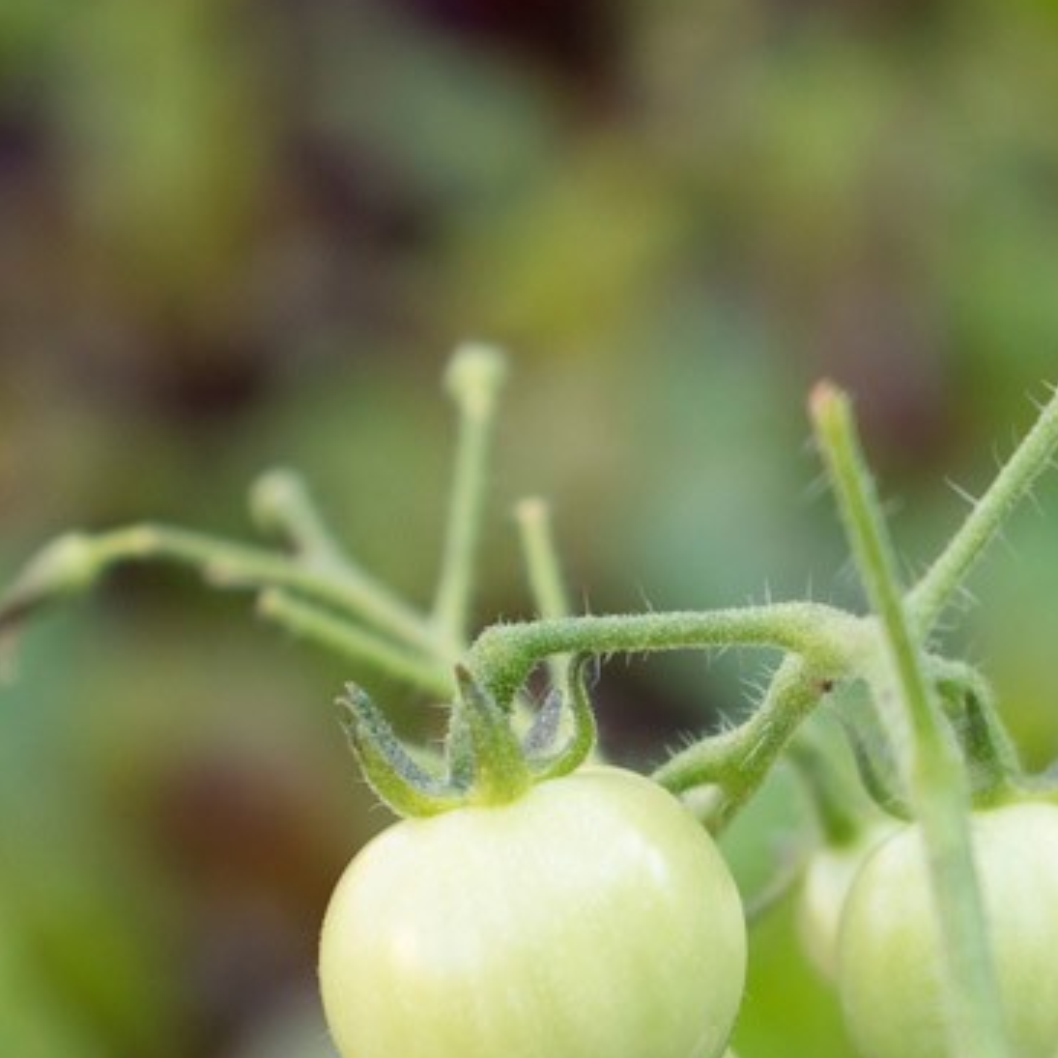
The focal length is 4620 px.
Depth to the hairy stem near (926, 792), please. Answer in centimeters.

31.3 cm.

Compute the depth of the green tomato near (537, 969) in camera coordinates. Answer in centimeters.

30.2 cm.

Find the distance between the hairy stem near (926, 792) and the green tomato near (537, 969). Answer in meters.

0.030 m.

